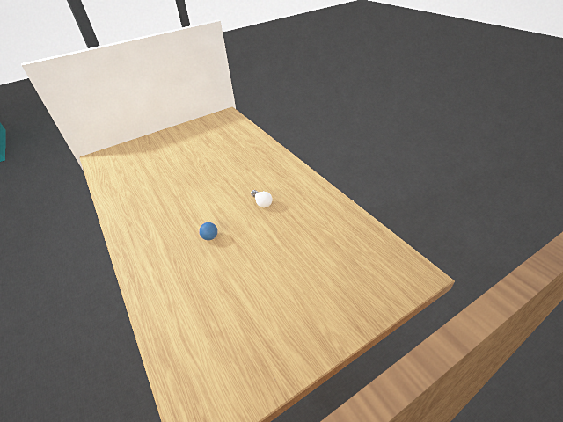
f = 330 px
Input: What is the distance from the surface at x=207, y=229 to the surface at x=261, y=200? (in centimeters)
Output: 14.3 centimetres
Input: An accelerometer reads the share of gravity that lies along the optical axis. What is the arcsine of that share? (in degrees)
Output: 43 degrees
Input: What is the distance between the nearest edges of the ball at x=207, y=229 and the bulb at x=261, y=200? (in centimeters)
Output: 11.3 centimetres
